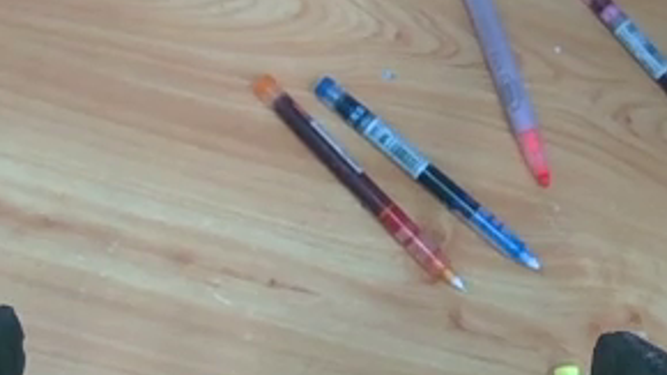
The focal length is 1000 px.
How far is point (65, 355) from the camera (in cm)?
37.8
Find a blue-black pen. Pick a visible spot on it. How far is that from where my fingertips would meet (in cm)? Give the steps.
Where the fingertips would meet: pixel (302, 341), depth ≈ 14.9 cm
Blue-black pen: pixel (341, 102), depth ≈ 42.3 cm
Ahead = object depth - fingertip depth = 42.3 - 14.9 = 27.4 cm
Right of the fingertips ≈ 1.5 cm
Down from the fingertips ≈ -6.7 cm
Distance = √(ahead² + right² + down²) = √(27.4² + 1.5² + (-6.7)²) = 28.2 cm
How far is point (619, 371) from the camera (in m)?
0.13
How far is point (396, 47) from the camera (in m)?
0.44
